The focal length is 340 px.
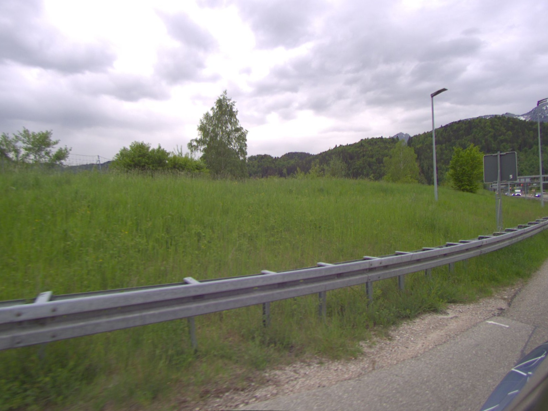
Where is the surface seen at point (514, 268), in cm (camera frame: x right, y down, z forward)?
(503, 127, 754)

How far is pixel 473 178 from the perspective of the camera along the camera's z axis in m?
43.5

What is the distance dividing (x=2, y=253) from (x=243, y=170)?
35342 millimetres

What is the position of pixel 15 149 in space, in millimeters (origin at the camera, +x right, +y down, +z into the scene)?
(-9476, -1972, 11800)

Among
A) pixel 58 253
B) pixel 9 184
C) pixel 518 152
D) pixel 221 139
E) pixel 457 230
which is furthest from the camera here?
pixel 221 139

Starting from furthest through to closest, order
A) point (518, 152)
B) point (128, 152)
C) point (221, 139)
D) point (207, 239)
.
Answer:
point (221, 139), point (128, 152), point (518, 152), point (207, 239)

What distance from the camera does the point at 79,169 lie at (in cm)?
1005

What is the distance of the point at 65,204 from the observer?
653 centimetres

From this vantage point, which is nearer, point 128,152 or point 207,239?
point 207,239

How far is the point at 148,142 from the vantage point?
56.9 ft

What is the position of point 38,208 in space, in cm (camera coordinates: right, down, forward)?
(-425, 5, 586)

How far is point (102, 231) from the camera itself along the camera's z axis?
590 cm

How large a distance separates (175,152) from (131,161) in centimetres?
421

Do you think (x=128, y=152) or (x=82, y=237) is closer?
(x=82, y=237)

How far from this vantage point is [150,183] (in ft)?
32.4

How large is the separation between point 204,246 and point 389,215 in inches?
268

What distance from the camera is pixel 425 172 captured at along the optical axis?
191 feet

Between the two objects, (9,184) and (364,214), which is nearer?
(9,184)

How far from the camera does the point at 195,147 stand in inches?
1517

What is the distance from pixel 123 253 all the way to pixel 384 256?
549 centimetres

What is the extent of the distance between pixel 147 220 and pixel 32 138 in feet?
31.4

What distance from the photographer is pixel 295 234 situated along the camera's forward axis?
8030 mm

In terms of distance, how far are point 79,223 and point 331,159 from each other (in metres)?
32.1
